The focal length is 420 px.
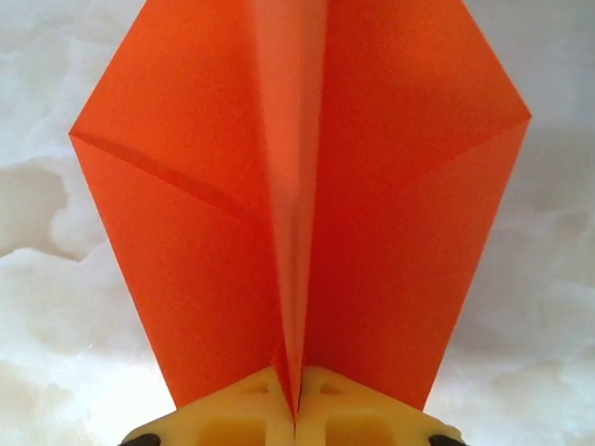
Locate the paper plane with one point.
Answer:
[294, 182]

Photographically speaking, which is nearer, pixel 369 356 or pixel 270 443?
pixel 270 443

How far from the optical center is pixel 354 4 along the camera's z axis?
0.281 feet

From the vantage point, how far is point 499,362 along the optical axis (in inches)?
4.46

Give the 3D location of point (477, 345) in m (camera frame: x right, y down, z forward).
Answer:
(0.049, 0.033, 0.113)

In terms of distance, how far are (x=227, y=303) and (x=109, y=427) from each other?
68 mm

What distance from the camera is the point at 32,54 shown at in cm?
11.3

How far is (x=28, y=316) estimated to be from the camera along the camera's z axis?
4.70 inches

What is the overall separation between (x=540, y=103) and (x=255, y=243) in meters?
0.082

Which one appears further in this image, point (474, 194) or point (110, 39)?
point (110, 39)

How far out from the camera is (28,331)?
4.72 inches

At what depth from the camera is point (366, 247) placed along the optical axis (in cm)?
8.5

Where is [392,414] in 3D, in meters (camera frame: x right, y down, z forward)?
(0.016, 0.031, 0.069)

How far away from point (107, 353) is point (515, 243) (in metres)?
0.116

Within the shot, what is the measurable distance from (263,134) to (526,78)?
0.235 feet

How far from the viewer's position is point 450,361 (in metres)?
0.114

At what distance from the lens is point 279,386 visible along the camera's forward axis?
79 mm

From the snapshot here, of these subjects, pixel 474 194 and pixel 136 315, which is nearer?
pixel 474 194
